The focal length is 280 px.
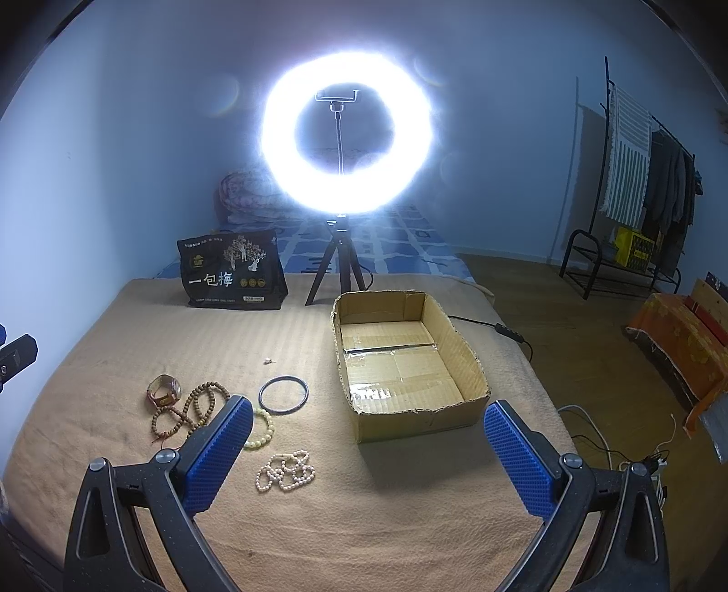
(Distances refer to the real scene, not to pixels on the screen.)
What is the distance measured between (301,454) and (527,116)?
6.974ft

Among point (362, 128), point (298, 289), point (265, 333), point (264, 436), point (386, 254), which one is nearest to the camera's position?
point (264, 436)

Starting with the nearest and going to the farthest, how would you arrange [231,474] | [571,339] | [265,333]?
[231,474] < [265,333] < [571,339]

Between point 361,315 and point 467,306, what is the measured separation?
25.6 cm

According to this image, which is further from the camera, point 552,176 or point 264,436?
point 552,176

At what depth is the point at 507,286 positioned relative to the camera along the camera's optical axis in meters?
1.49

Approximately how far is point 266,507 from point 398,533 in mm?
140

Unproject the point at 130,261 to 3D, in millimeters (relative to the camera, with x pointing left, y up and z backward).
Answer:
(711, 167, -608)

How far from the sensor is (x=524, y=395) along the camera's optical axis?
0.38 m

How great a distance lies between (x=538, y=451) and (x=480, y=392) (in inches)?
10.89

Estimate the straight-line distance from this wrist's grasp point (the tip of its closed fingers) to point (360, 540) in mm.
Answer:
203

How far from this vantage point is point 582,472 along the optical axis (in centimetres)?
5.4

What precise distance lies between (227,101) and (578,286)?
7.972 ft

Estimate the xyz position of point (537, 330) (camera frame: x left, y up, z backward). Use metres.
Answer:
(-0.798, -0.065, -1.131)

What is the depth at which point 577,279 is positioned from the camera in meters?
1.60

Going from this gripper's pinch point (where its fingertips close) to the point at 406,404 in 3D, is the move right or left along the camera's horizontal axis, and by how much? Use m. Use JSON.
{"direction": "right", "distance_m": 0.052}

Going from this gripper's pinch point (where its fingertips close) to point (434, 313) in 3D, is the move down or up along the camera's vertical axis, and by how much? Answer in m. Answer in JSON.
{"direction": "up", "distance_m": 0.042}

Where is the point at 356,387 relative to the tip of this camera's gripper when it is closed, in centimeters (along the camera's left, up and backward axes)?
(1.6, -6.3, -25.4)

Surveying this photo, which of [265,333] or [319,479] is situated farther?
[265,333]

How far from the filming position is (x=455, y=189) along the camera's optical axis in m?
1.62

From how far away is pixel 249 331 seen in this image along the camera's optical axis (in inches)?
19.34

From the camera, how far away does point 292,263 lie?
78.5 centimetres

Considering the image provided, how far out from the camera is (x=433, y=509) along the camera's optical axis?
24.2cm

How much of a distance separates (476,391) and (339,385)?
192 mm

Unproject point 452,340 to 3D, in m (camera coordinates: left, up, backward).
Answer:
(-0.133, -0.037, -0.414)

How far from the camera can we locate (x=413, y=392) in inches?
14.78

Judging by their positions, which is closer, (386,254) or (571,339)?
(386,254)
